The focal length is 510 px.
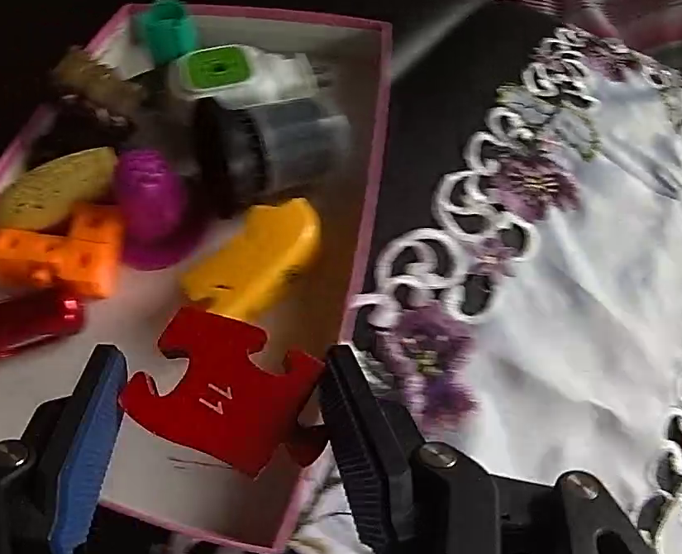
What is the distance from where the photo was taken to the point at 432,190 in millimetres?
271

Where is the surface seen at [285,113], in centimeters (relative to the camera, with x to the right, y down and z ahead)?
(-2.4, -7.5, 22.4)

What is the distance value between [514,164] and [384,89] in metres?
0.091

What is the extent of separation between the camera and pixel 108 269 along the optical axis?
21.4cm

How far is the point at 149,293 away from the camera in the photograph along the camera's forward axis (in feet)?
0.726

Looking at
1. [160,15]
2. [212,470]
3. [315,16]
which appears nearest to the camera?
[212,470]

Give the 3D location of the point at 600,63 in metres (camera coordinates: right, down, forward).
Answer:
(0.226, -0.164, 0.357)

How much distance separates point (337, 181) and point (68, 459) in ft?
0.690

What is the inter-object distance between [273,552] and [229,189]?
15.0 centimetres

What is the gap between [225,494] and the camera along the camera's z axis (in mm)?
181

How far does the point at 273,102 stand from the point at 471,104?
0.147 metres

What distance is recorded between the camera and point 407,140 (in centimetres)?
29.0

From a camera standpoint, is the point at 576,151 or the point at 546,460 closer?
the point at 546,460

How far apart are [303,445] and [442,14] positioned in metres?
0.379

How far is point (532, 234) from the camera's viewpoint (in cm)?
26.5

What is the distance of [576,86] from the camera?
13.26 inches

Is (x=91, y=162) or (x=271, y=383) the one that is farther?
(x=91, y=162)

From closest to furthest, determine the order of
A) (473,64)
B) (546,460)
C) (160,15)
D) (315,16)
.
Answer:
1. (546,460)
2. (160,15)
3. (315,16)
4. (473,64)

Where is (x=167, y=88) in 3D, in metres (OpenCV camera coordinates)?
(-0.090, -0.100, 0.244)

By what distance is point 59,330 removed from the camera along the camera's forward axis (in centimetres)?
19.3

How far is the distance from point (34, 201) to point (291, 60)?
0.155 metres

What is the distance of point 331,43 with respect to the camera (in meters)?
0.309

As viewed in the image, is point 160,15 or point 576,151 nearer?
point 160,15
